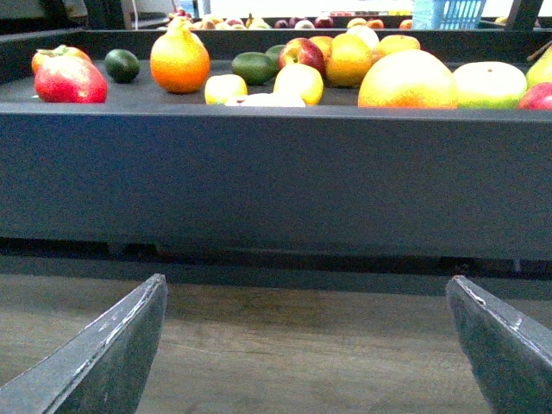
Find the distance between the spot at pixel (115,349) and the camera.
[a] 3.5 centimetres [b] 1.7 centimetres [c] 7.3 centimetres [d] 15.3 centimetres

c

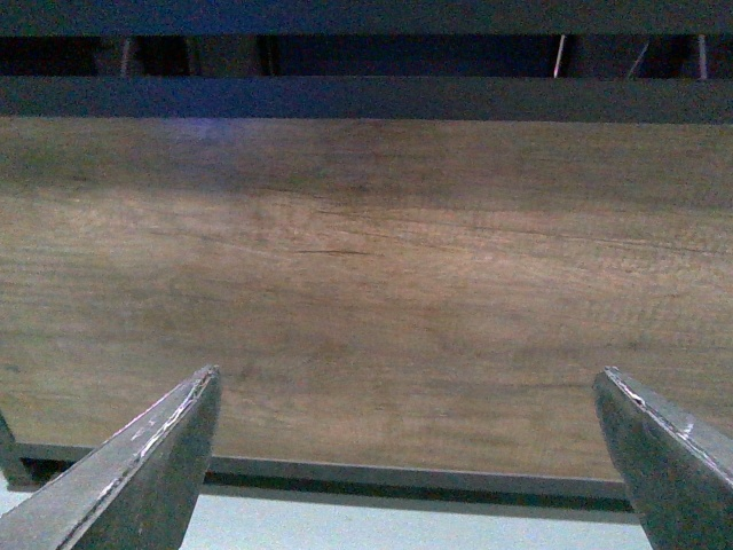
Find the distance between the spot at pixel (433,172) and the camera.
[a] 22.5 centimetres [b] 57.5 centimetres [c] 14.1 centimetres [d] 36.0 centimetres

d

